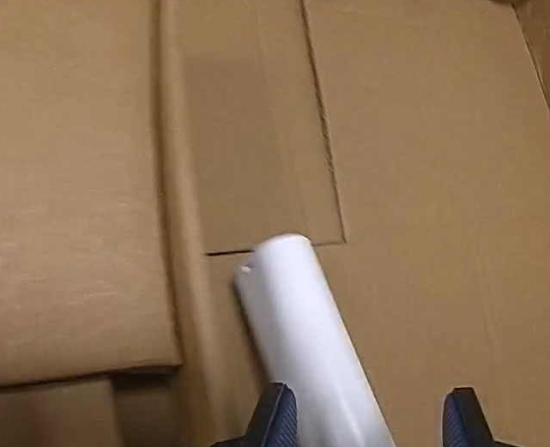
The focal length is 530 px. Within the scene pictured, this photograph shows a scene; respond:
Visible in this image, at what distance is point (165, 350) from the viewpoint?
14.0cm

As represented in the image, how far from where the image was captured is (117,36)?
15.9 cm

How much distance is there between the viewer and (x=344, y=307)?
20.8cm

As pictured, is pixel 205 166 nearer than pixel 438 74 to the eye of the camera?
Yes

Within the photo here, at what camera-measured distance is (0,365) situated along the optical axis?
4.86 inches

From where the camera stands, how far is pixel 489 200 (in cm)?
25.4

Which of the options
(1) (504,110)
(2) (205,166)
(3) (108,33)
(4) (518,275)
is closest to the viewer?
(3) (108,33)

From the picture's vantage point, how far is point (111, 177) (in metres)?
0.148

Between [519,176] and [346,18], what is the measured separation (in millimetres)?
127

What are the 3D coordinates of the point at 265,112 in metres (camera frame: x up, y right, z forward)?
(0.048, -0.005, 0.227)

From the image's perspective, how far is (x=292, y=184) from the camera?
0.722 ft

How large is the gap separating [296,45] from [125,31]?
10.5cm

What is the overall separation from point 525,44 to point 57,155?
11.69 inches

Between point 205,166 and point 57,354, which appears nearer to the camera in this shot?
point 57,354

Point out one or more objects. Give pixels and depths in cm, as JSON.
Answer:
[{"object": "large open cardboard box", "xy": [451, 79], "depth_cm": 27.2}, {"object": "white hair dryer", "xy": [331, 379], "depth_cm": 14.1}]

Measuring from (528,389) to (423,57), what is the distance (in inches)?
7.18

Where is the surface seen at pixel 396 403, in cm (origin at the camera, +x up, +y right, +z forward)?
(-7.3, 4.8, 20.1)

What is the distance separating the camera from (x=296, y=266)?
0.159 m
